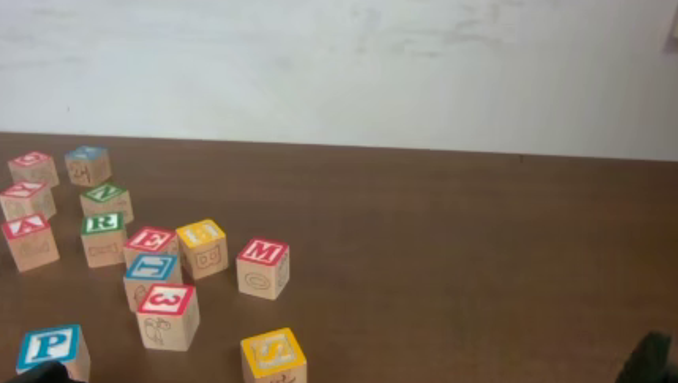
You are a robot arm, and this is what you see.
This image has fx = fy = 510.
Of the two, the spot at <125, 144> and the spot at <293, 366>, which one is farther back?

The spot at <125, 144>.

How far apart, point to point, are the spot at <117, 59> and the spot at <271, 102>?

~18.4 cm.

Between the spot at <376, 81> and the spot at <506, 320>, which is further from where the shot was taken?

The spot at <376, 81>.

Need depth of the spot at <271, 102> from the camera.

~61.3 cm.

Which is closer to where the photo was taken from, the spot at <30, 266> or the spot at <117, 59>?

The spot at <30, 266>.

